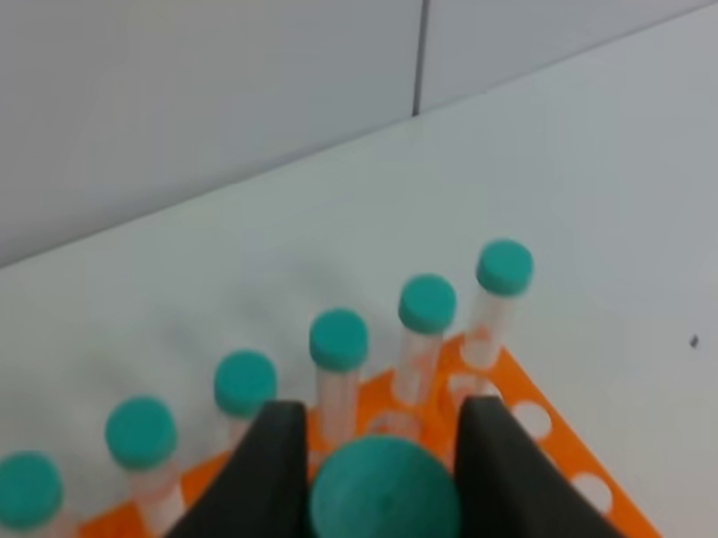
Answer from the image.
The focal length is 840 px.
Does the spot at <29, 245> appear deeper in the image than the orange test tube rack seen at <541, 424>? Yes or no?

yes

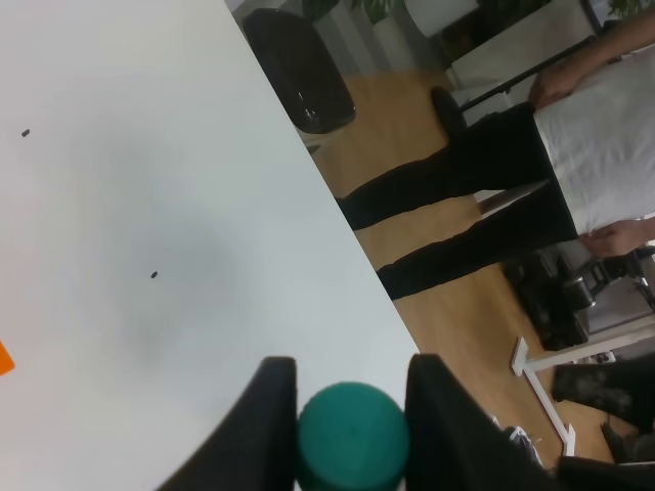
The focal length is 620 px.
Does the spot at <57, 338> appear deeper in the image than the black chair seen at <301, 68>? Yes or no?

no

